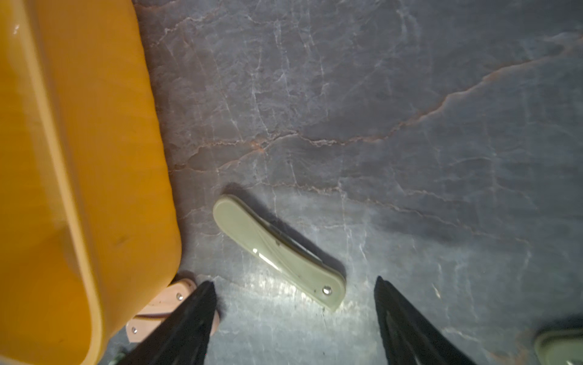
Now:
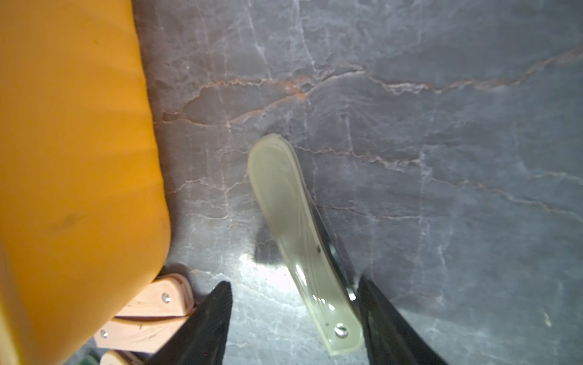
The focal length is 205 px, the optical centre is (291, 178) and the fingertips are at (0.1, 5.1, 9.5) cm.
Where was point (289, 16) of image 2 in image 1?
[250, 102]
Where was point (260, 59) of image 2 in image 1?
[234, 128]
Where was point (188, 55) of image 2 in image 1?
[190, 127]
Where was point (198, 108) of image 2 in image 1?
[197, 160]
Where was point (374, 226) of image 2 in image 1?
[316, 233]
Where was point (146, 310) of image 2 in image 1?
[165, 307]
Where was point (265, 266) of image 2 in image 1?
[248, 268]
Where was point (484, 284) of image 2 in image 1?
[392, 270]
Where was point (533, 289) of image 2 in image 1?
[424, 271]
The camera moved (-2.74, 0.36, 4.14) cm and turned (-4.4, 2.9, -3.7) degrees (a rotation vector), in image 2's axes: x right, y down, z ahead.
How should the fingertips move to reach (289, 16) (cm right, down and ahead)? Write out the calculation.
In image 1: (250, 102)
Lens distortion: small
With the camera's turn undone = (250, 102) rotated by (4.4, -2.9, 3.7) degrees = (243, 80)
Shift in y = 80 - 16 = 64 px
Pixels from centre = 80 - 178 = -98 px
Depth = (focal length * move down - pixels from centre * move ahead) / shift = (205 * 0.36 - (-98) * 4.14) / 64 = (73.8 - (-405.72)) / 64 = 479.52 / 64 = 7.5 cm
Right of the camera ≈ -0.1 cm
Down from the camera ≈ -5.5 cm
From the fingertips = (right, down, depth) - fingertips = (-0.1, -5.5, 7.5) - (0.1, 5.1, 9.5) = (-0.2, -10.6, -2.0) cm
Between the fingers? no
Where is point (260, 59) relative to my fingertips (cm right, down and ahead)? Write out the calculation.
In image 1: (234, 128)
Lens distortion: small
With the camera's turn undone = (234, 128) rotated by (4.4, -2.9, 3.7) degrees = (225, 106)
Shift in y = 106 - 59 = 47 px
Pixels from centre = 106 - 178 = -72 px
Depth = (focal length * move down - pixels from centre * move ahead) / shift = (205 * 0.36 - (-72) * 4.14) / 47 = (73.8 - (-298.08)) / 47 = 371.88 / 47 = 7.9 cm
Right of the camera ≈ -1.2 cm
Down from the camera ≈ -4.3 cm
From the fingertips = (right, down, depth) - fingertips = (-1.2, -4.3, 7.9) - (0.1, 5.1, 9.5) = (-1.3, -9.4, -1.6) cm
Between the fingers? no
